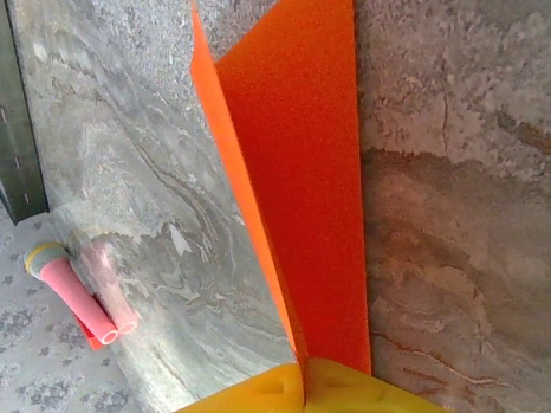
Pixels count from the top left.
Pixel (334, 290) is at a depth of 12.6 cm.
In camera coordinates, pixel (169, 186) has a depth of 21.9 cm.
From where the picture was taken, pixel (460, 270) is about 9.7 cm away.
